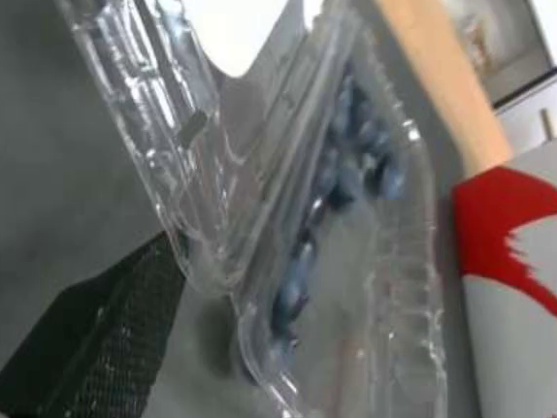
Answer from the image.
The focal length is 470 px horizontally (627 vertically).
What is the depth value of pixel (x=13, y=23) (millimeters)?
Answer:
Roughly 144 millimeters
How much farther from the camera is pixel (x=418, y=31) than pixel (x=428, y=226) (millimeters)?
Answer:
Roughly 141 millimeters
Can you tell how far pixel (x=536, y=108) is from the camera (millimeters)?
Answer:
Roughly 2809 millimeters
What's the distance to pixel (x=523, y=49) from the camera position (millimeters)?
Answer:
Roughly 3022 millimeters
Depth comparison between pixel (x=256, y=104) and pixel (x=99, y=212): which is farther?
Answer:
Pixel (x=256, y=104)
